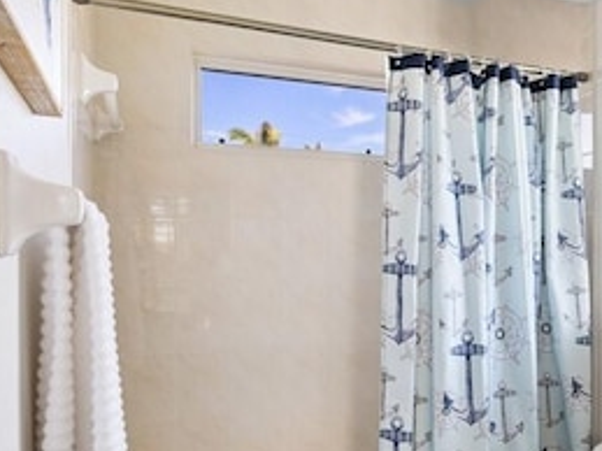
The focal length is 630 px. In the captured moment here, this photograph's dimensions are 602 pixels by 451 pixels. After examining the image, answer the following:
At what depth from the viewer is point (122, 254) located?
2.65 m

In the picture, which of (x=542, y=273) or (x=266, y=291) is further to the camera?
(x=266, y=291)

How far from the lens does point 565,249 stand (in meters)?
2.03

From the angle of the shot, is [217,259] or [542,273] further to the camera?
[217,259]

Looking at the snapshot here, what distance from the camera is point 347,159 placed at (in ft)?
9.37

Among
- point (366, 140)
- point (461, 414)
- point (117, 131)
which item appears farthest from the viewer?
point (366, 140)

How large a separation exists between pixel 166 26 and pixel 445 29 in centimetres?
122

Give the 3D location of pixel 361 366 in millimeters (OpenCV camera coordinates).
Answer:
(285, 631, 2811)

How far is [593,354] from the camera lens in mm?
2005

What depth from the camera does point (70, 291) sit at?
1004 mm

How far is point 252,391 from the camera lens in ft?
8.91

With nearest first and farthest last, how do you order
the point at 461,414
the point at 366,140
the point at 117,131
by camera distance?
the point at 461,414, the point at 117,131, the point at 366,140

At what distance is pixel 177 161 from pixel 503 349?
1.48 meters

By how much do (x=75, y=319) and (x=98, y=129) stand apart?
55.9 inches

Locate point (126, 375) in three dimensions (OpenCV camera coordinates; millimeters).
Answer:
(-630, 583, 2636)

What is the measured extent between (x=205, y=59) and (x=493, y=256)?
4.89 feet

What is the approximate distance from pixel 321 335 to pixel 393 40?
1.37 meters

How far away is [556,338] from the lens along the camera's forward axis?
2025 mm

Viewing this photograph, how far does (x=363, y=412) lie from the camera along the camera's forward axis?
2.80 metres

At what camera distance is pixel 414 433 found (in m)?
1.86

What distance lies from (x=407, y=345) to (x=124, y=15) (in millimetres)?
1729

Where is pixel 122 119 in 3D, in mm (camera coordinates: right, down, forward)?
(-636, -394, 2662)
